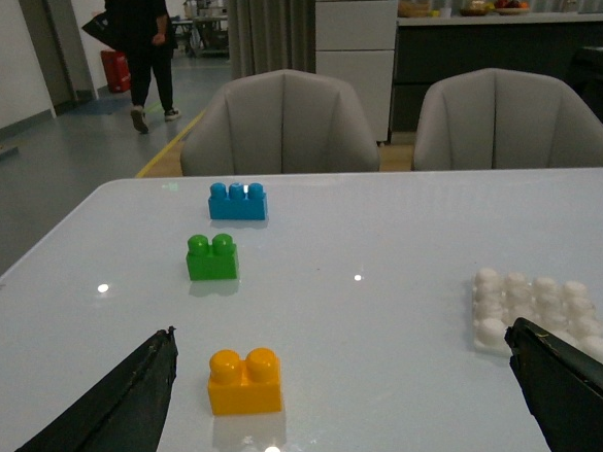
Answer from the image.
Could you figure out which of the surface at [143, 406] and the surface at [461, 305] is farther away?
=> The surface at [461, 305]
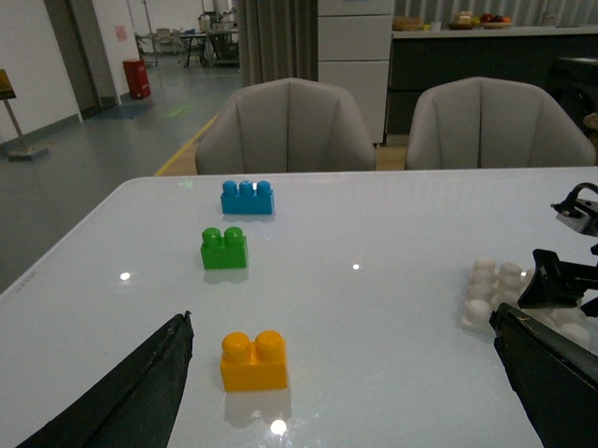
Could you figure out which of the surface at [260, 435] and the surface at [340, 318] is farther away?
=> The surface at [340, 318]
